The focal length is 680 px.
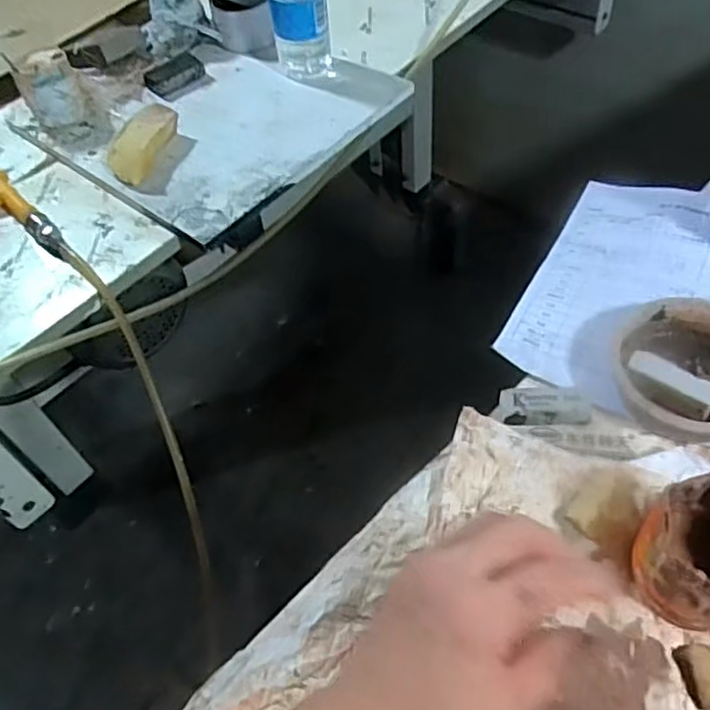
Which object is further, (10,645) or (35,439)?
(10,645)

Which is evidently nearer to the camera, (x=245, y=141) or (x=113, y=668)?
(x=245, y=141)

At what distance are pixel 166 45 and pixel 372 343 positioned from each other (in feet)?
3.106

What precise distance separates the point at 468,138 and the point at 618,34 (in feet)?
1.532

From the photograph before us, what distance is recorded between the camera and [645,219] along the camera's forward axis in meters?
0.701

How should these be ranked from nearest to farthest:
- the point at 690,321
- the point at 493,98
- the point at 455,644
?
the point at 455,644, the point at 690,321, the point at 493,98

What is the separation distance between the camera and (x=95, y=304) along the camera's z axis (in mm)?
679

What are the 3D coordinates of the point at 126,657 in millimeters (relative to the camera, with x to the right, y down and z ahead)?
(-447, 593, 1338)

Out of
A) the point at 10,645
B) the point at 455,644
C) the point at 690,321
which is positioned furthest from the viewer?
the point at 10,645

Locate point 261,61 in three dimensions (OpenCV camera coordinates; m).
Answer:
(-0.122, -0.380, 0.886)

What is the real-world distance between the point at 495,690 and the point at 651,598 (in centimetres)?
23.8

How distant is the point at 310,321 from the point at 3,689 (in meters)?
1.030

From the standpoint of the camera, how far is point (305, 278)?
1817 mm

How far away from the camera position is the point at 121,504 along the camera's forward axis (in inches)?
60.99

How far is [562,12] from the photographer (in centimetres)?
135.5

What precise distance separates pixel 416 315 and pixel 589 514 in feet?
4.174

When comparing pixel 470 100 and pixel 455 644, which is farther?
pixel 470 100

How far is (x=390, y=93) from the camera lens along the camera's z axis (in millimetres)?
819

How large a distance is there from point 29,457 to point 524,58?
1387 mm

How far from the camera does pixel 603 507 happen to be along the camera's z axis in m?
0.483

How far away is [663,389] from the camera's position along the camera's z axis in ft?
1.799

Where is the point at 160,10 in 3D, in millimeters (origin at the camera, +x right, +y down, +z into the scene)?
(-248, -438, 871)

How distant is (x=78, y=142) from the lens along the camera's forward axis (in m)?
0.805
